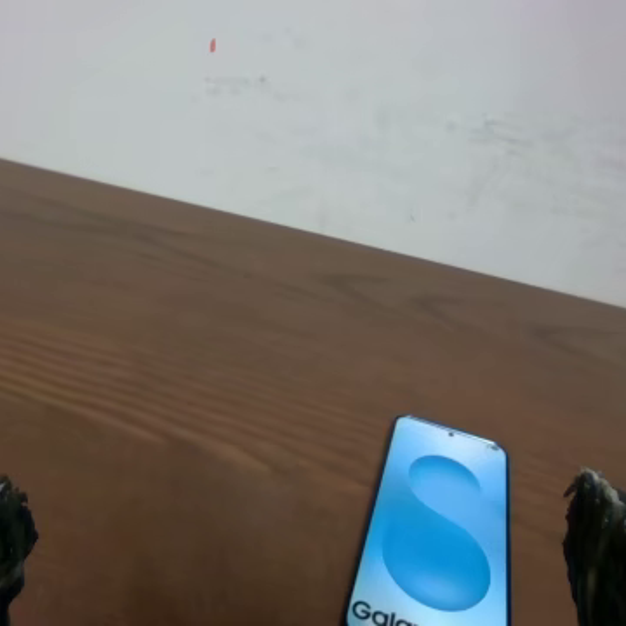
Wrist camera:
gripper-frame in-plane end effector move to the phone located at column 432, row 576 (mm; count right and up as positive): (63, -162)
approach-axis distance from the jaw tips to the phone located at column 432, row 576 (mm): 118
